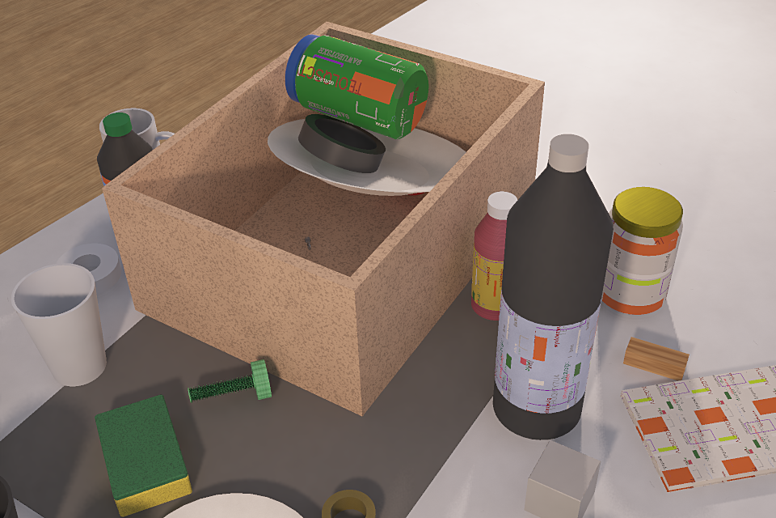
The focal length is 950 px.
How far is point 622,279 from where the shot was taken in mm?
1008

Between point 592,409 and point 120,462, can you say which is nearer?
point 120,462

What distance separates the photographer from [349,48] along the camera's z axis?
1.080 metres

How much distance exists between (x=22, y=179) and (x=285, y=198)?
166.6 cm

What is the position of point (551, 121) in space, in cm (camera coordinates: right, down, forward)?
(22.9, -19.1, 133.1)

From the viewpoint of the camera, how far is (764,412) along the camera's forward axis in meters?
0.924

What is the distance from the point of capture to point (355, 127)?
1.125 m

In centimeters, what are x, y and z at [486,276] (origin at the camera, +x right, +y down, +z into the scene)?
(10.3, 1.8, 100.0)

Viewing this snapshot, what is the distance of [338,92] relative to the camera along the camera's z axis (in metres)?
1.068

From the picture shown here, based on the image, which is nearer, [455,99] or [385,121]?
[385,121]

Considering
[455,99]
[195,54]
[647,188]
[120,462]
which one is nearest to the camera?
[120,462]

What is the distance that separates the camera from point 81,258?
1109mm

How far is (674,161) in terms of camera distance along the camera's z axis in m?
1.254

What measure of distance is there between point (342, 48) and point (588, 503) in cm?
55.9

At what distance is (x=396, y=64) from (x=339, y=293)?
328 millimetres

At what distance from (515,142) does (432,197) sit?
0.184m

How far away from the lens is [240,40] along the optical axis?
3.181 metres
